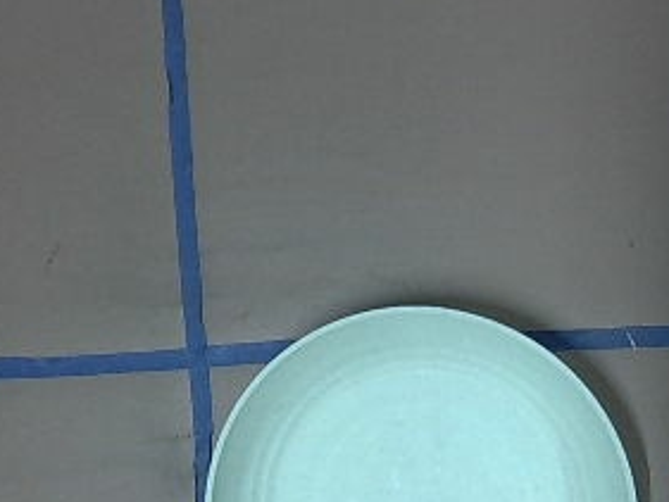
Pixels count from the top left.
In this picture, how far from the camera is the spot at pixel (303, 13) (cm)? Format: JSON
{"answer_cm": 53.8}
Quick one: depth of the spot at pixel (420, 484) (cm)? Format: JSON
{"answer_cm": 51.6}
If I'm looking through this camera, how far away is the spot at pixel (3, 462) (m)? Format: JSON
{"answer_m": 0.568}
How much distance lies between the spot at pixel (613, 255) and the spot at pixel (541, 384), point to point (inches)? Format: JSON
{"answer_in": 2.7}
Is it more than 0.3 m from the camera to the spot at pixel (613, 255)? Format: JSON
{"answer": true}
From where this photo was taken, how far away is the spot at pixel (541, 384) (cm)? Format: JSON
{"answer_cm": 49.9}
